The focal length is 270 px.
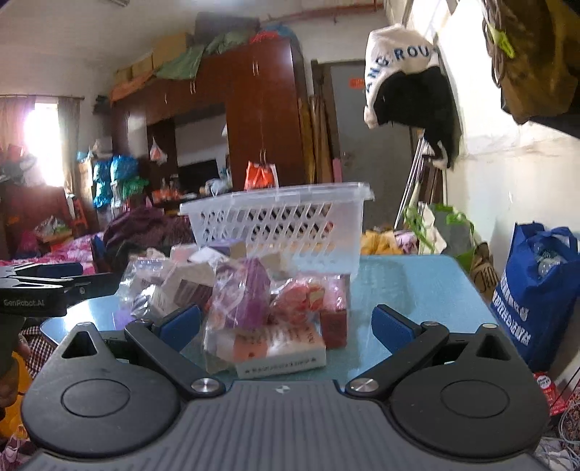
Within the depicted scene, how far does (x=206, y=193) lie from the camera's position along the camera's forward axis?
115.28 inches

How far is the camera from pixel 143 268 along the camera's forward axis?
28.5 centimetres

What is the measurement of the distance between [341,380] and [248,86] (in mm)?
2842

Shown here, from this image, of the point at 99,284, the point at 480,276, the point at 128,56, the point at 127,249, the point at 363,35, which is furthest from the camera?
the point at 128,56

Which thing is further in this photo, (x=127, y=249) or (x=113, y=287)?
(x=127, y=249)

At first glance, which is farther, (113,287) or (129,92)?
(129,92)

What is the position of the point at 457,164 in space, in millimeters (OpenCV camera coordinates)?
(904, -413, 1188)

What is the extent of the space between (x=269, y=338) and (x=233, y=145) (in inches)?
106.91

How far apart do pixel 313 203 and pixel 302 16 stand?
3.394 m

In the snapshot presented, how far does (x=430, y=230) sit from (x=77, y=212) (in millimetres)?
3866

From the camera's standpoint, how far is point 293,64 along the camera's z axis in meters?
2.271

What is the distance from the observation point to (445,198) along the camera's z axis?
1.447m

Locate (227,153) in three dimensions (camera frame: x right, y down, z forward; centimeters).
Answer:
(-72.7, -108.8, 314.4)

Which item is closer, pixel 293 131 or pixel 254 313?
pixel 254 313

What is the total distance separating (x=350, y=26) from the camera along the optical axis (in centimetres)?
238.0

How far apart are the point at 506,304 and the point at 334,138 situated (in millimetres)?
2540

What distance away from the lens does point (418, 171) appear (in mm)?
1729

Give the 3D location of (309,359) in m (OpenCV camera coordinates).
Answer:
(0.017, 0.091, 0.195)

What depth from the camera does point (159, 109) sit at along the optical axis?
2.765 metres

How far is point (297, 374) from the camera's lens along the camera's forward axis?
198 mm

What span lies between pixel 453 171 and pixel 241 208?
4.575 feet

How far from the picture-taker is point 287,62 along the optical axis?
2262mm

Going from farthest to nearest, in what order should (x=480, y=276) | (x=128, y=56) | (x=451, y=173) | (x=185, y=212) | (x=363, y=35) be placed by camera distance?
(x=128, y=56) > (x=363, y=35) > (x=451, y=173) > (x=480, y=276) > (x=185, y=212)
